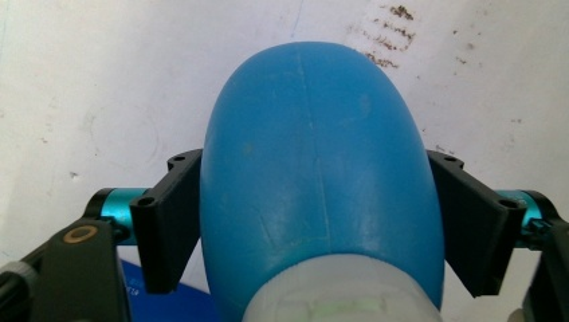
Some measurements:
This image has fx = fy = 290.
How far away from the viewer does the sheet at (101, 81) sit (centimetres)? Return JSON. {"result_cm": 20.5}
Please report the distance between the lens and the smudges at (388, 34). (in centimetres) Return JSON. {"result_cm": 19.9}
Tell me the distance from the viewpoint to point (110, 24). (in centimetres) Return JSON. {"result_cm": 19.5}
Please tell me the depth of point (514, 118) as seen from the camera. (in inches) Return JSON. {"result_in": 8.5}
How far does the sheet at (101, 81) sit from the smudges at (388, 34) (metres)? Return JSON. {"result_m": 0.204}
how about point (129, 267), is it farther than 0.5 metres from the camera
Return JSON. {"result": false}
